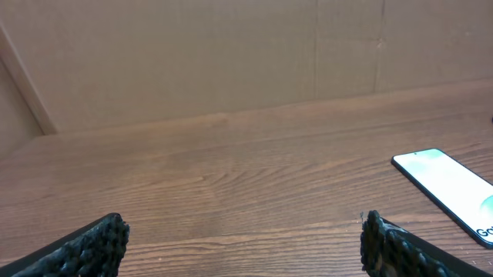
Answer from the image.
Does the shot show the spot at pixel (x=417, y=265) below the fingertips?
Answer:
Yes
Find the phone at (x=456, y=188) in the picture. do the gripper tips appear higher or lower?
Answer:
Lower
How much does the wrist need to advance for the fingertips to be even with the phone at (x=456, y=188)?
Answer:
18 centimeters
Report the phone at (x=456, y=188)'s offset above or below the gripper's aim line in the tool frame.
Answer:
Down: 12 centimeters
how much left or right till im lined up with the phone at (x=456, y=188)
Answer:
Right: 26 centimeters
